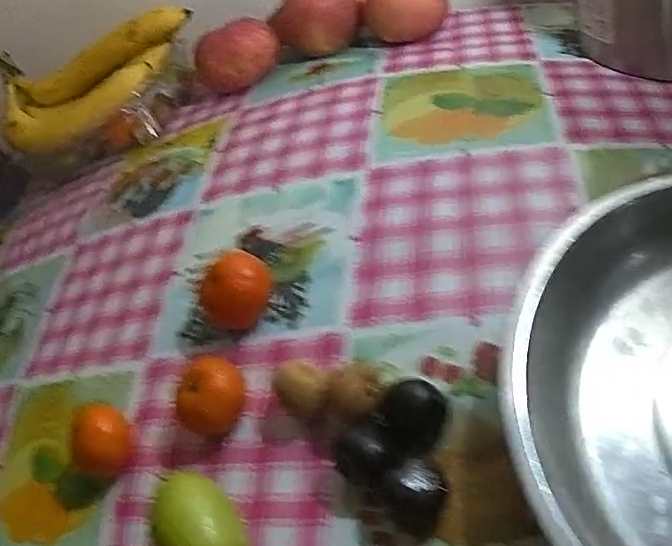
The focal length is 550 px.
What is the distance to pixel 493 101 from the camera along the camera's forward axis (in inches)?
13.91

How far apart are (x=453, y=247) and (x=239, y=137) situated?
0.731 feet

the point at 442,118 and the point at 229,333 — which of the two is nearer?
the point at 229,333

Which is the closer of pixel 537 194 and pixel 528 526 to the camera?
pixel 528 526

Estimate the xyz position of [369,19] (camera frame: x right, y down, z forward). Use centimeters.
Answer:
(1.9, -22.9, 45.1)

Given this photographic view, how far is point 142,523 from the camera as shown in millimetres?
233

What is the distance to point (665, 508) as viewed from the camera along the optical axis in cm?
16.1

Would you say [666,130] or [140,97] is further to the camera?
[140,97]

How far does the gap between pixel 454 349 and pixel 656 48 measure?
27.9 centimetres

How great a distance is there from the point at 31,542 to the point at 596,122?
422 mm

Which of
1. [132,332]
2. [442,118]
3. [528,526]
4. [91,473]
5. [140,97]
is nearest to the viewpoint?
[528,526]

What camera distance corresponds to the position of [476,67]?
0.395 meters

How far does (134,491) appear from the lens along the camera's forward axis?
246 mm

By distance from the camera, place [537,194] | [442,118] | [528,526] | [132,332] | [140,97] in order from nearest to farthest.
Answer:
[528,526]
[537,194]
[132,332]
[442,118]
[140,97]

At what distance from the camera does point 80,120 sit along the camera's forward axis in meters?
0.461

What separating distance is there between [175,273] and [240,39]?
24.1cm

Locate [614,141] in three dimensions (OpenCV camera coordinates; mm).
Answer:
(162, -89, 297)

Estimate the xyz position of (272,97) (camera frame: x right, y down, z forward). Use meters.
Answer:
(-0.059, -0.155, 0.459)

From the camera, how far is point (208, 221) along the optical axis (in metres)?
0.363

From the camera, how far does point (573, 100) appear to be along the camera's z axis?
1.099ft

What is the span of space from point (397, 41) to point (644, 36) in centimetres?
21.0

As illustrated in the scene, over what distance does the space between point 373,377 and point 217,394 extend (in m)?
0.071

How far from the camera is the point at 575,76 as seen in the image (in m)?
0.356
